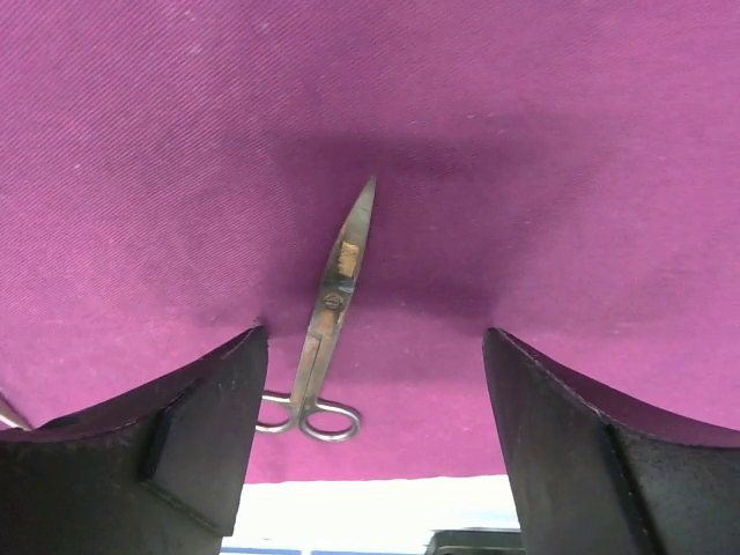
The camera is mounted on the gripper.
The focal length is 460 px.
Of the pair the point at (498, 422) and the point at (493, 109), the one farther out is the point at (498, 422).
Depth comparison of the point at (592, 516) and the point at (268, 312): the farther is the point at (268, 312).
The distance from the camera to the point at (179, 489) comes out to eight centimetres.
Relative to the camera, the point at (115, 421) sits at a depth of seven centimetres.
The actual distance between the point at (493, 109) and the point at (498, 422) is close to nine centimetres.
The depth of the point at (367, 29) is nine centimetres.
